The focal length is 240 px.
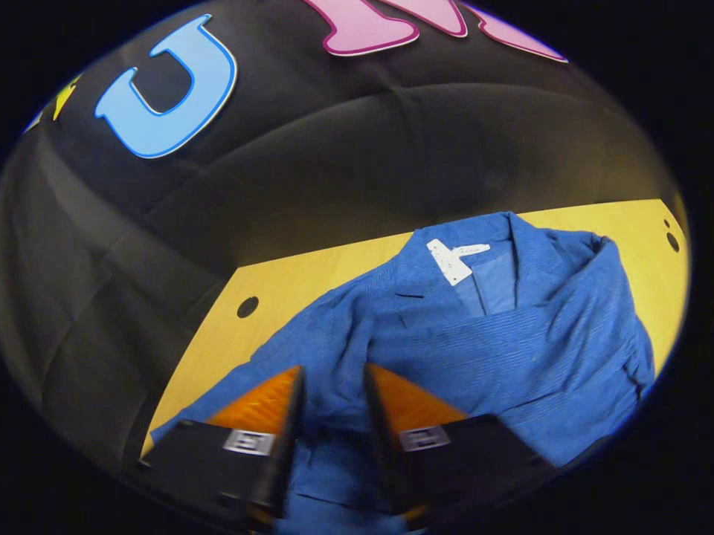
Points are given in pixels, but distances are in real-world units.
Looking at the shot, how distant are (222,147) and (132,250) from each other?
1.335 feet

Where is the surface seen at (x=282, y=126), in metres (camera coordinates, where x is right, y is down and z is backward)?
(-0.090, -0.211, -0.251)

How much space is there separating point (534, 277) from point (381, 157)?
10.01 inches

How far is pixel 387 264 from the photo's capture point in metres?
0.342

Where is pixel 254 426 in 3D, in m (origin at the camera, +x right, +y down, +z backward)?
(-0.039, 0.073, -0.070)

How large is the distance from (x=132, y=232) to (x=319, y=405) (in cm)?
59.0

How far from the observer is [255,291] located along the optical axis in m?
0.431

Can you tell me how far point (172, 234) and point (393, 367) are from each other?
528mm

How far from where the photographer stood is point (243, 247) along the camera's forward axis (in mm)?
469

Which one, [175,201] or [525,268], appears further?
[175,201]

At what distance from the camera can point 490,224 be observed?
0.309 meters

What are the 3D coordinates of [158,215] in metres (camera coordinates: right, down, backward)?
(-0.426, -0.134, -0.373)

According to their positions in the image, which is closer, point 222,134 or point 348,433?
point 348,433

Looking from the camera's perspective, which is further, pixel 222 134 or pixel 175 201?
pixel 175 201

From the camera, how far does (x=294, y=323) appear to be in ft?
1.003

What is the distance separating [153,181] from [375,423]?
0.535 m

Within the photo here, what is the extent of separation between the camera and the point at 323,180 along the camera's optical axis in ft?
1.057

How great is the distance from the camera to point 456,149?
25.6 centimetres

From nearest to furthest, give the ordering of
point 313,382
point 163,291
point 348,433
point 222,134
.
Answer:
point 348,433 < point 313,382 < point 222,134 < point 163,291

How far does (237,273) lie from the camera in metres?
0.522

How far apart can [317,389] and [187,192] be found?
0.432 m

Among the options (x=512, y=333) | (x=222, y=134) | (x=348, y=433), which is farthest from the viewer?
(x=222, y=134)

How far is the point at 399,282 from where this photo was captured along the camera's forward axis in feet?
1.002
